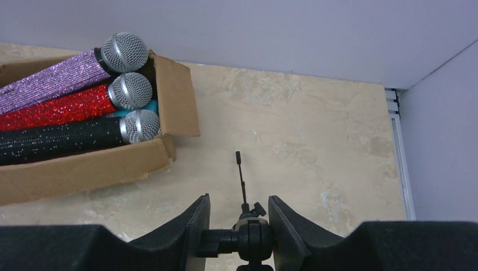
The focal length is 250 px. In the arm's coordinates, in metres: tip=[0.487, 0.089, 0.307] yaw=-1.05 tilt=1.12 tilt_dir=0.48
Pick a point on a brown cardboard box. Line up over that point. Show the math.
Brown cardboard box: pixel (57, 177)
Spot straight below the gripper: (226, 224)
Gap right in the picture ≈ -0.218 m
Gap up in the picture ≈ 0.049 m
Picture right, in the arm's axes = (cos(yaw), sin(yaw)) = (cos(-1.05), sin(-1.05)) = (0.498, -0.867)
Picture up, in the arm's axes = (-sin(yaw), cos(yaw)) = (0.867, 0.498)
Move = gap right · picture right + gap up · picture up = -0.218 · (0.498, -0.867) + 0.049 · (0.867, 0.498) = (-0.066, 0.213) m
New position = tip + move = (0.487, 0.089) + (-0.066, 0.213) = (0.421, 0.302) m
Distance to move = √((-0.066)² + 0.213²) = 0.223 m
Lined up before moving (within 0.02 m)? 0.223 ≥ 0.02, so no
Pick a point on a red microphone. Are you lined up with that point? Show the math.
Red microphone: pixel (127, 94)
Spot straight below the gripper: (226, 224)
Gap right in the picture ≈ -0.135 m
Gap up in the picture ≈ 0.149 m
Picture right, in the arm's axes = (cos(yaw), sin(yaw)) = (cos(-1.05), sin(-1.05)) = (0.498, -0.867)
Picture up, in the arm's axes = (-sin(yaw), cos(yaw)) = (0.867, 0.498)
Move = gap right · picture right + gap up · picture up = -0.135 · (0.498, -0.867) + 0.149 · (0.867, 0.498) = (0.062, 0.191) m
New position = tip + move = (0.487, 0.089) + (0.062, 0.191) = (0.549, 0.280) m
Distance to move = √(0.062² + 0.191²) = 0.201 m
Lined up (within 0.02 m)? 0.201 ≥ 0.02, so no
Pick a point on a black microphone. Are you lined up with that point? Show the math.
Black microphone: pixel (35, 144)
Spot straight below the gripper: (226, 224)
Gap right in the picture ≈ -0.236 m
Gap up in the picture ≈ 0.083 m
Picture right, in the arm's axes = (cos(yaw), sin(yaw)) = (cos(-1.05), sin(-1.05)) = (0.498, -0.867)
Picture up, in the arm's axes = (-sin(yaw), cos(yaw)) = (0.867, 0.498)
Move = gap right · picture right + gap up · picture up = -0.236 · (0.498, -0.867) + 0.083 · (0.867, 0.498) = (-0.046, 0.246) m
New position = tip + move = (0.487, 0.089) + (-0.046, 0.246) = (0.441, 0.335) m
Distance to move = √((-0.046)² + 0.246²) = 0.250 m
Lined up (within 0.02 m)? 0.250 ≥ 0.02, so no
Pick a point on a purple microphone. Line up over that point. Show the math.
Purple microphone: pixel (120, 57)
Spot straight below the gripper: (226, 224)
Gap right in the picture ≈ -0.143 m
Gap up in the picture ≈ 0.189 m
Picture right, in the arm's axes = (cos(yaw), sin(yaw)) = (cos(-1.05), sin(-1.05)) = (0.498, -0.867)
Picture up, in the arm's axes = (-sin(yaw), cos(yaw)) = (0.867, 0.498)
Move = gap right · picture right + gap up · picture up = -0.143 · (0.498, -0.867) + 0.189 · (0.867, 0.498) = (0.093, 0.218) m
New position = tip + move = (0.487, 0.089) + (0.093, 0.218) = (0.580, 0.307) m
Distance to move = √(0.093² + 0.218²) = 0.237 m
Lined up before moving (within 0.02 m)? 0.237 ≥ 0.02, so no
